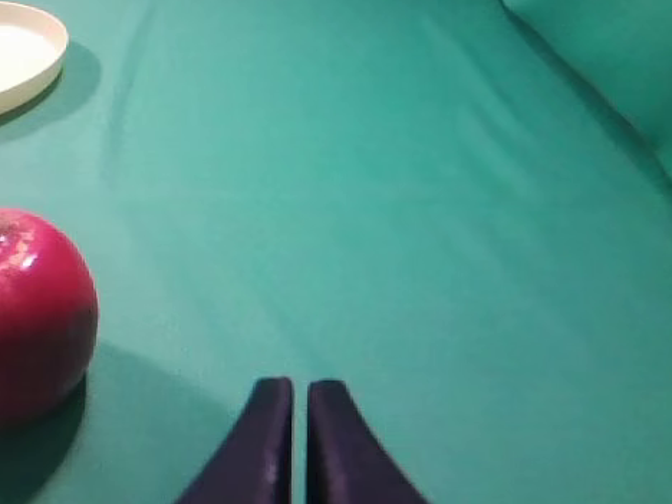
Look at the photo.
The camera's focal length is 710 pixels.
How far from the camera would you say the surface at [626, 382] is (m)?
About 0.305m from the camera.
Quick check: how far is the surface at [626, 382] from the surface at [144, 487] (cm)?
Just about 19.8cm.
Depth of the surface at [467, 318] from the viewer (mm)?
I'd say 329mm.
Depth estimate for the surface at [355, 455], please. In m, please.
It's about 0.092m away.
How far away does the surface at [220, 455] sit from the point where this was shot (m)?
The surface at [220, 455] sits about 0.091m away.
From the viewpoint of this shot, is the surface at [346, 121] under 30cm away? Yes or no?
no
